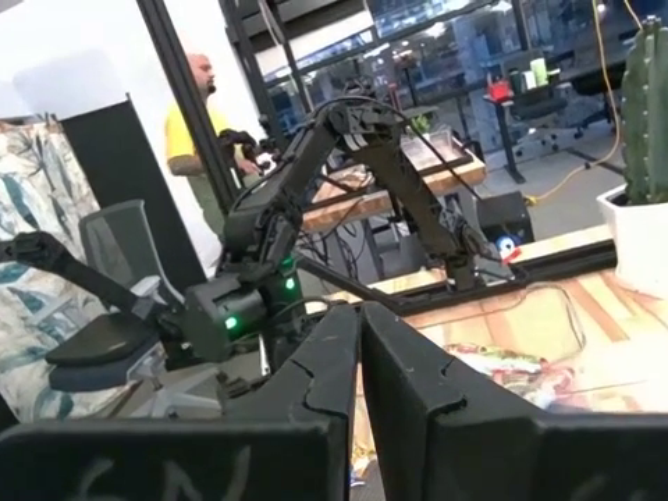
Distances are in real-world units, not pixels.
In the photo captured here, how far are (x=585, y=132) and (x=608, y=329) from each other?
457.5 cm

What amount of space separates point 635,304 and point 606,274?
0.10 meters

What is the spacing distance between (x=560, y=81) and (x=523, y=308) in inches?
148.86

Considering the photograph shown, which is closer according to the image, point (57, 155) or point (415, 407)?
point (415, 407)

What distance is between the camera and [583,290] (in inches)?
29.01

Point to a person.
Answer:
[178,135]

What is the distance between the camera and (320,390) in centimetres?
6.5

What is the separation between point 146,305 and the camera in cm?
88.3

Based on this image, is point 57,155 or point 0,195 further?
point 57,155

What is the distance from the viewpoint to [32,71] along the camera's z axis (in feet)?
11.43

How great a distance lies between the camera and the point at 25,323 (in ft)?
8.21

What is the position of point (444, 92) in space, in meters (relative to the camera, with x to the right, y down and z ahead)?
(1.137, -1.628, 4.672)

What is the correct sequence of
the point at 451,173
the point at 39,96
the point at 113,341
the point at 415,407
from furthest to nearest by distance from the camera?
the point at 39,96 → the point at 113,341 → the point at 451,173 → the point at 415,407

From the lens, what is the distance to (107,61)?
3.56 meters

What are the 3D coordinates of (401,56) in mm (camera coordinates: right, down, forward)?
(692, -1999, 4650)

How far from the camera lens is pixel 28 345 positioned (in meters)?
2.50

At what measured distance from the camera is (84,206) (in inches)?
119.45

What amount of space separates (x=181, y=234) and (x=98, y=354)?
1576 mm
